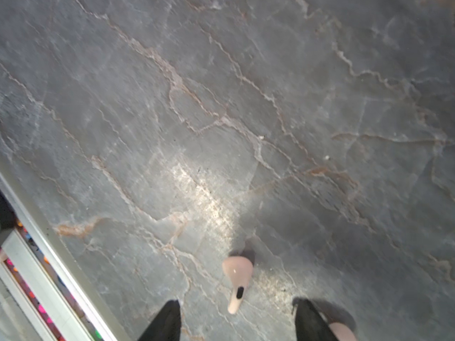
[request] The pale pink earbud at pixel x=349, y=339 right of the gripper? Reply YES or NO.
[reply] YES.
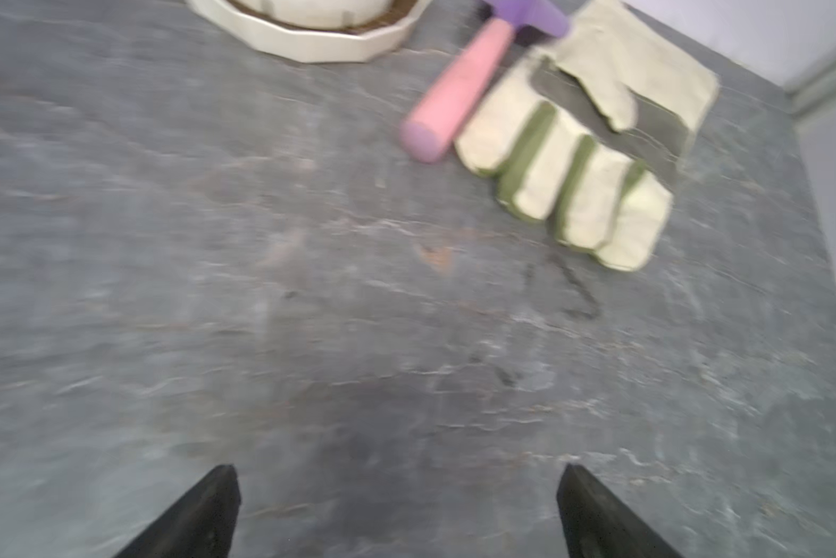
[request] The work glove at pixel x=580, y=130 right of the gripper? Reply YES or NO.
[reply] YES.
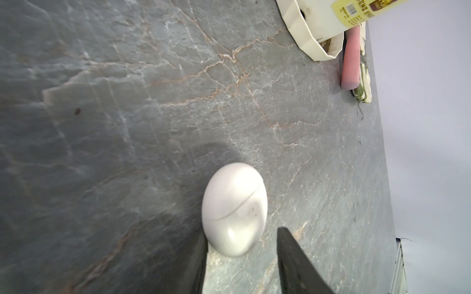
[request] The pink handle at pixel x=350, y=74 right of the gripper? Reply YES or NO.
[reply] YES.
